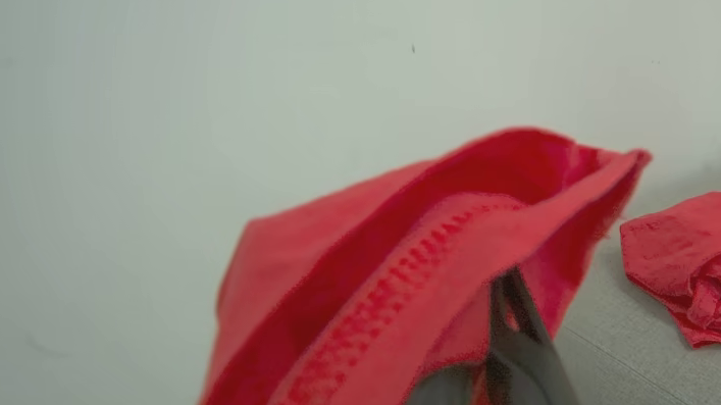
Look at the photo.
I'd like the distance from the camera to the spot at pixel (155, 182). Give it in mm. 499
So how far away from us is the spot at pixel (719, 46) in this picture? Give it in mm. 926
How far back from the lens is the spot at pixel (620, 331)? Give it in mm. 501
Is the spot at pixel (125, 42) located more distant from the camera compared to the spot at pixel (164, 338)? no
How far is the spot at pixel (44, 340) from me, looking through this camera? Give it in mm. 493
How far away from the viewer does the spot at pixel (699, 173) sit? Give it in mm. 1087
